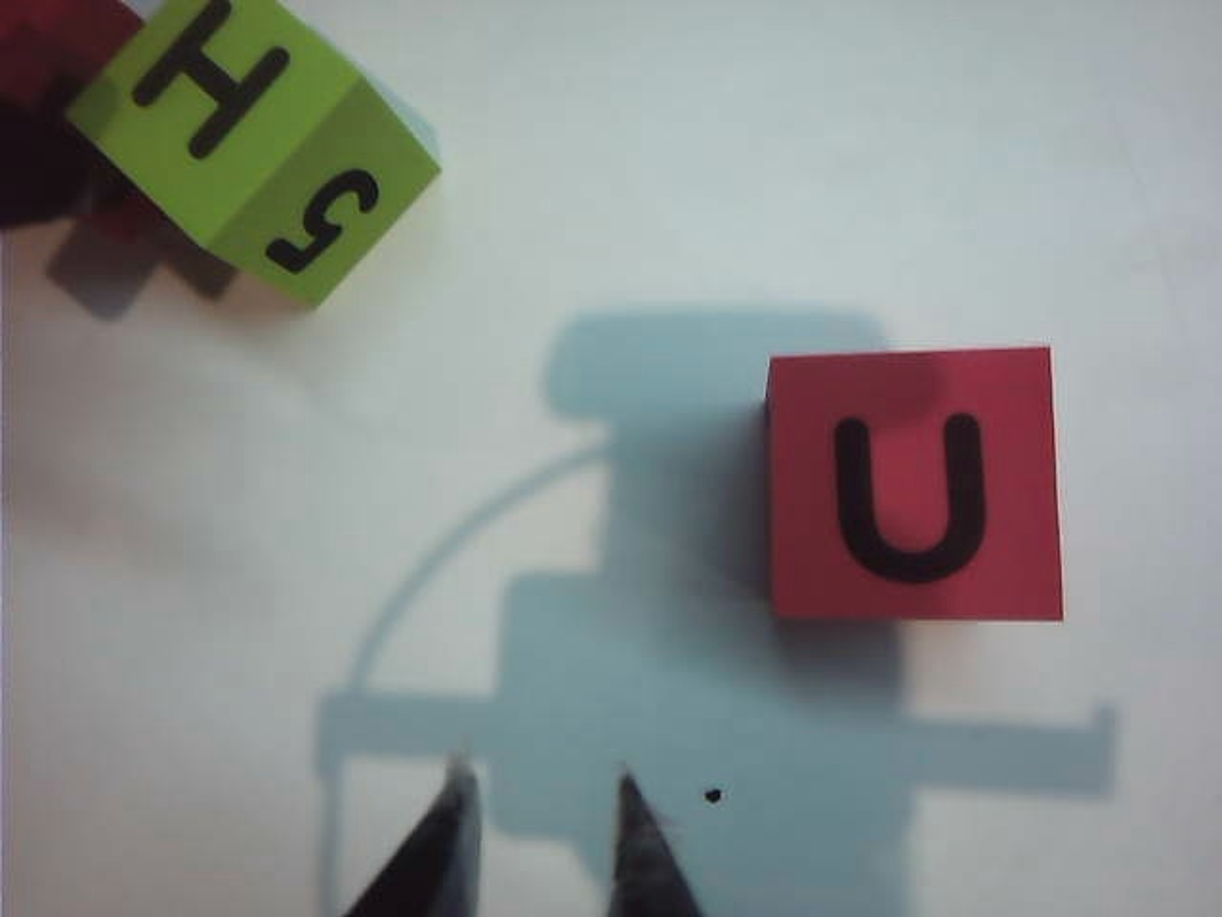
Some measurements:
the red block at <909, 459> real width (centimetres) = 5.1
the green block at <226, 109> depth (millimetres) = 190
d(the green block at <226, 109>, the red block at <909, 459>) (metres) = 0.161
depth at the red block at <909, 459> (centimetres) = 16.2
